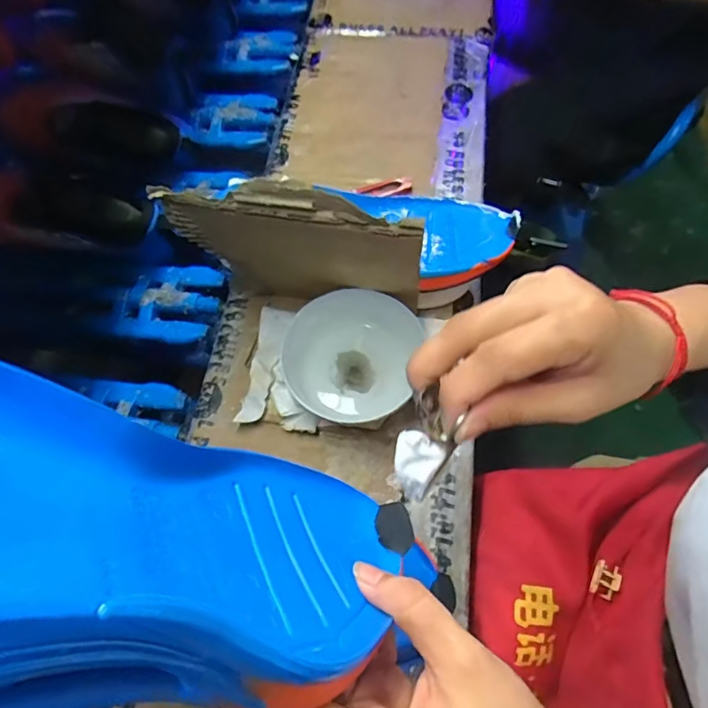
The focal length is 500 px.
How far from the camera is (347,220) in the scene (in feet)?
0.987

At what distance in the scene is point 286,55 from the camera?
70.5cm

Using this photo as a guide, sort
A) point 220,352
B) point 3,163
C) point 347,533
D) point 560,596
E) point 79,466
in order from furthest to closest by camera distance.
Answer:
point 3,163
point 220,352
point 560,596
point 347,533
point 79,466

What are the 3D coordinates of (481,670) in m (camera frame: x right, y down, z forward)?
(0.050, 0.124, 0.197)

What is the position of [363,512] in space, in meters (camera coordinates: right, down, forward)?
(0.005, 0.084, 0.268)

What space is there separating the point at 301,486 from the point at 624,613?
26.4cm

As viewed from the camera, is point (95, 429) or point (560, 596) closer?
point (95, 429)

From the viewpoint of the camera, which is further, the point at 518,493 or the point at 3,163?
the point at 3,163

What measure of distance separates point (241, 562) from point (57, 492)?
0.070 meters

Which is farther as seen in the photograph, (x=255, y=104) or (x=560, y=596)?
(x=255, y=104)

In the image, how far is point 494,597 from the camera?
0.405m

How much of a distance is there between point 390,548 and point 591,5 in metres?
0.803

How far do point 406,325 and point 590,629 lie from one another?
0.855 feet

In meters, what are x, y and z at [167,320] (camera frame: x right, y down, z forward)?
(-0.192, -0.035, 0.519)

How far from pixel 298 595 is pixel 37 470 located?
102 mm

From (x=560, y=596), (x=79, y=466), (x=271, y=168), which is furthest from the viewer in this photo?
(x=271, y=168)

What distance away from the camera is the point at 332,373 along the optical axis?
0.415 meters

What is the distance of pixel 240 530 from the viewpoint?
0.189 meters

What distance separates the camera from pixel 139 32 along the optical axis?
69.2 cm

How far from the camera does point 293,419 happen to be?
0.408 m

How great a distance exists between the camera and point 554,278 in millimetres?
226

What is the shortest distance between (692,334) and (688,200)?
4.441 ft

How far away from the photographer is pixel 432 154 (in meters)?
0.558
